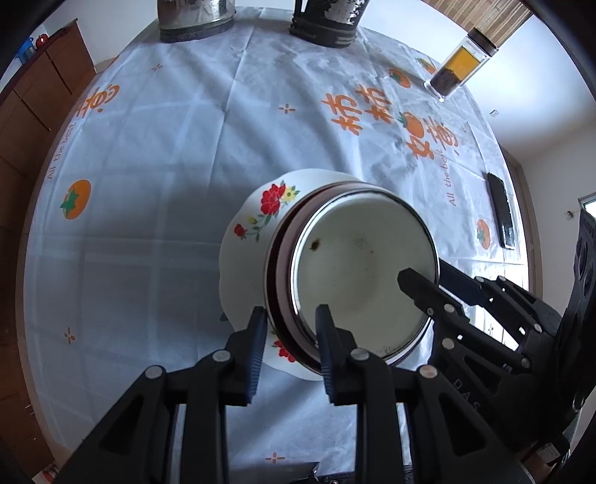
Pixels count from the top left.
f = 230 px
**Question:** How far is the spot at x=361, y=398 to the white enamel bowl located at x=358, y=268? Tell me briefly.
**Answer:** About 0.115 metres, straight-line.

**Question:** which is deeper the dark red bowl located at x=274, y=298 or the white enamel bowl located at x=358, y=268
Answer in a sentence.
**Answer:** The white enamel bowl is more distant.

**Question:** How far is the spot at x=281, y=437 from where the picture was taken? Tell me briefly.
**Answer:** Roughly 0.180 metres.

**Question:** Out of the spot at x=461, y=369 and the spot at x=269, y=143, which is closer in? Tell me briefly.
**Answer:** The spot at x=461, y=369, I think.

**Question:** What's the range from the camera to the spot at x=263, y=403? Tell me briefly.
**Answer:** 0.186 metres, roughly.

